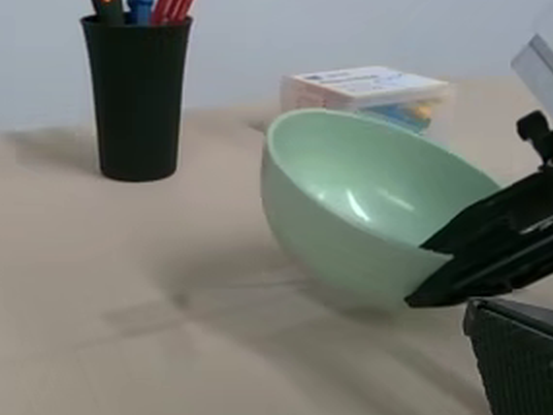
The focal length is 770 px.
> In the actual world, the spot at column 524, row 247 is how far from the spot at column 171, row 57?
32.8 centimeters
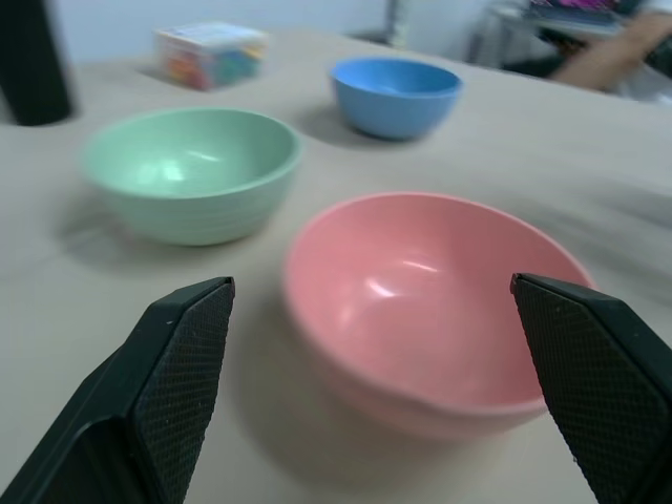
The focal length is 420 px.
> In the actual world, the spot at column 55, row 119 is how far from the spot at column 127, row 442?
49.3 centimeters
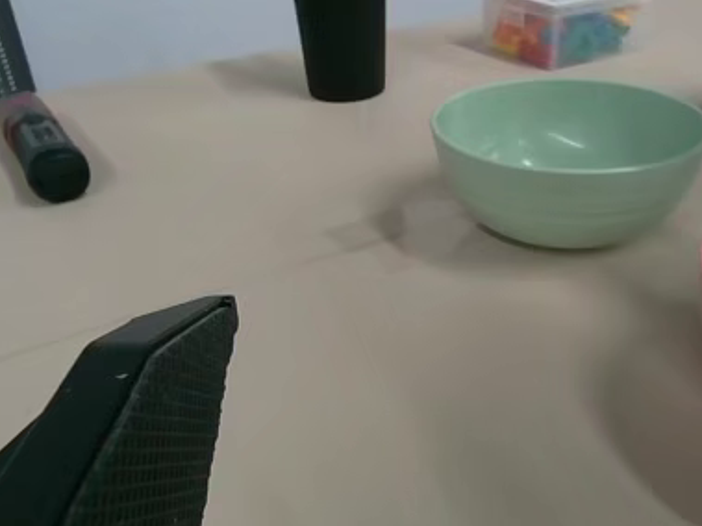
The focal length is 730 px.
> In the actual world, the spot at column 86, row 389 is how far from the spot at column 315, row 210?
35.1 centimeters
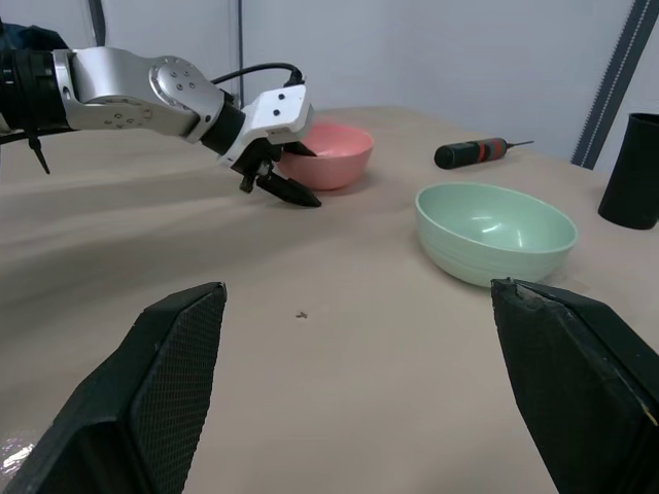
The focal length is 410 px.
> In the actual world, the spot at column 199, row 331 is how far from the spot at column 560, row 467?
7.2 centimeters
